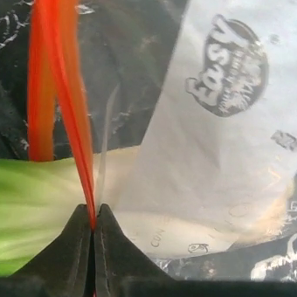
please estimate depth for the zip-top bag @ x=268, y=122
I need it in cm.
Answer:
I'd say 30.4 centimetres.
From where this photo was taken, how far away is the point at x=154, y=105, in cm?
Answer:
Close to 31.1 centimetres.
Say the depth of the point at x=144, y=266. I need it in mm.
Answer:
It's about 86 millimetres away.
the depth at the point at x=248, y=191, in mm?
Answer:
I'd estimate 302 millimetres.
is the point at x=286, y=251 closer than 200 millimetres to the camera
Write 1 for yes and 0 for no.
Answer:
0
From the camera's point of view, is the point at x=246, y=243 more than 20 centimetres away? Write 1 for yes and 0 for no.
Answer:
1
